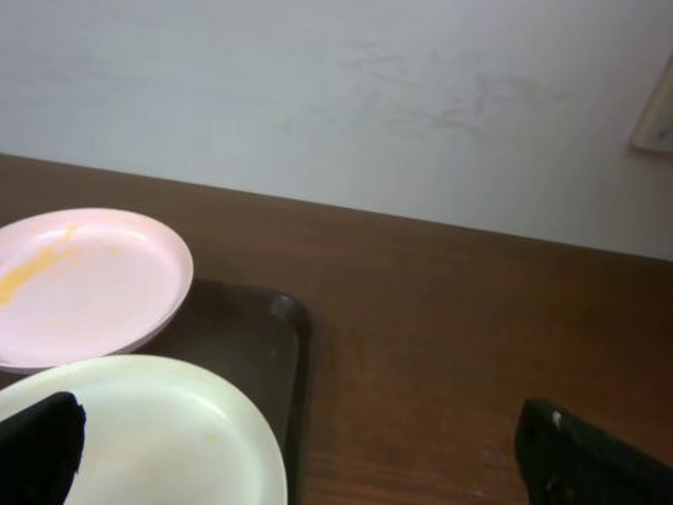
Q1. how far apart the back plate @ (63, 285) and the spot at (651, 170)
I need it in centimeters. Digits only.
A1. 66.8

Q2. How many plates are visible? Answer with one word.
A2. Two

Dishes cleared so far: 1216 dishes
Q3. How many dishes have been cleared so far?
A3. 1216 dishes

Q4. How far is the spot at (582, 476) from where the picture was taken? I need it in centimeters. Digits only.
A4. 7.7

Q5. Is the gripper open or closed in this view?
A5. Open

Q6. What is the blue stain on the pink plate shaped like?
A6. The stain on the pink plate is not blue but yellow-orange, and it looks like a smeared streak.

